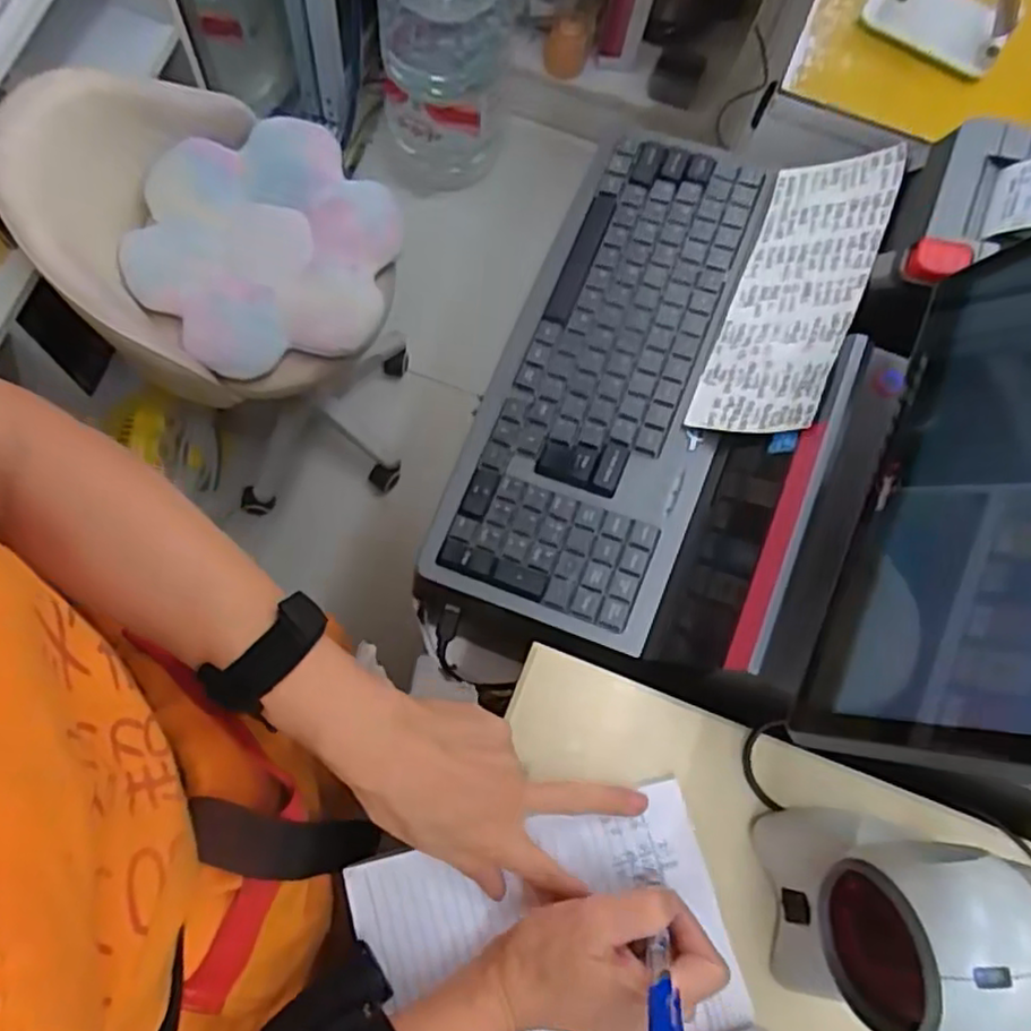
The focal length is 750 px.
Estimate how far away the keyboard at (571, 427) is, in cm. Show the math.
Edges: (718, 150), (528, 620)
True size ≈ 36.3 cm
Size in the image = √((718 − 528)² + (620 − 150)²) = 507 px
Distance = focal length × true size / size in the image = 750 × 36.3 / 507 = 53.7 cm
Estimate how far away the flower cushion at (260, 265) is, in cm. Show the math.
Edges: (119, 248), (401, 248)
True size ≈ 36.4 cm
Size in the image = 401 − 119 = 282 px
Distance = focal length × true size / size in the image = 750 × 36.4 / 282 = 96.8 cm
